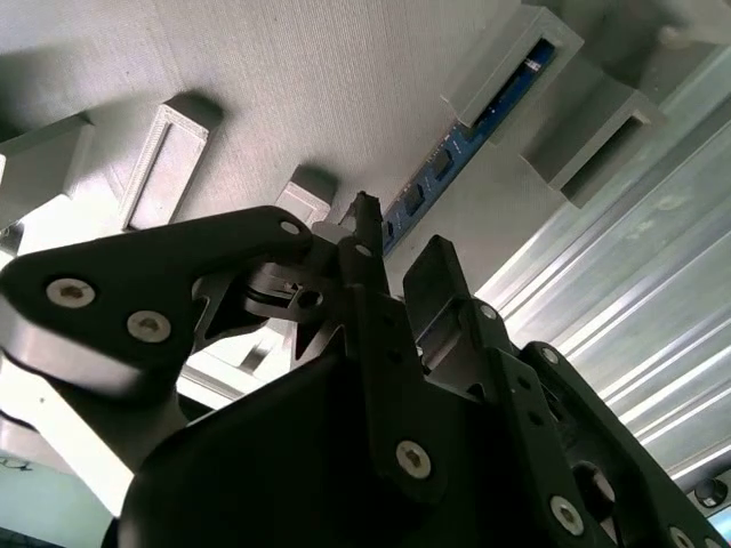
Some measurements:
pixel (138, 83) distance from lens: 15.0 centimeters
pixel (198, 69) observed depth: 14.7 centimeters
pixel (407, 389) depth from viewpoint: 7.9 centimeters
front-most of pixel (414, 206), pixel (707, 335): Pixel (414, 206)
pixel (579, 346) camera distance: 21.2 centimeters
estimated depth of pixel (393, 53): 14.3 centimeters
